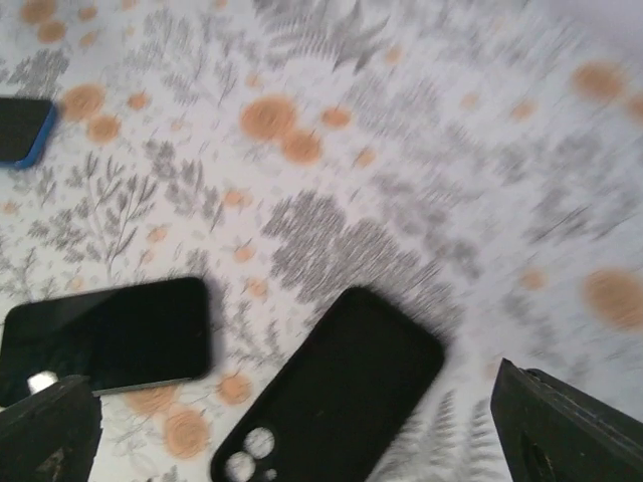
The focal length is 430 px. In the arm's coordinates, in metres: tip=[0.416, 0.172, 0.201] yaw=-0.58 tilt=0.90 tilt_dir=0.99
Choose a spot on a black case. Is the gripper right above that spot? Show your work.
Black case: at (334, 407)
Where the gripper would land: (312, 433)
Gap right in the picture ~ 0.014 m
Gap up in the picture ~ 0.015 m
Picture right, in the arm's axes = (cos(yaw), sin(yaw)) = (cos(-0.58), sin(-0.58)) = (0.836, -0.548)
Picture up, in the arm's axes = (-sin(yaw), cos(yaw)) = (0.548, 0.836)
Move = gap right * picture right + gap up * picture up = 0.014 * (0.836, -0.548) + 0.015 * (0.548, 0.836) = (0.020, 0.005) m
Goal = tip + move = (0.416, 0.172) + (0.020, 0.005) = (0.436, 0.177) m
Length of the move = sqrt(0.020**2 + 0.005**2) = 0.021 m
Lined up (within 0.02 m)? 0.021 >= 0.02, so no
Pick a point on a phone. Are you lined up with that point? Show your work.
Phone: at (124, 336)
Where the gripper would land: (312, 433)
Gap right in the picture ~ -0.124 m
Gap up in the picture ~ 0.058 m
Picture right, in the arm's axes = (cos(yaw), sin(yaw)) = (cos(-0.58), sin(-0.58)) = (0.836, -0.548)
Picture up, in the arm's axes = (-sin(yaw), cos(yaw)) = (0.548, 0.836)
Move = gap right * picture right + gap up * picture up = -0.124 * (0.836, -0.548) + 0.058 * (0.548, 0.836) = (-0.072, 0.116) m
Goal = tip + move = (0.416, 0.172) + (-0.072, 0.116) = (0.344, 0.288) m
Length of the move = sqrt((-0.072)**2 + 0.116**2) = 0.137 m
Lined up (within 0.02 m)? 0.137 >= 0.02, so no
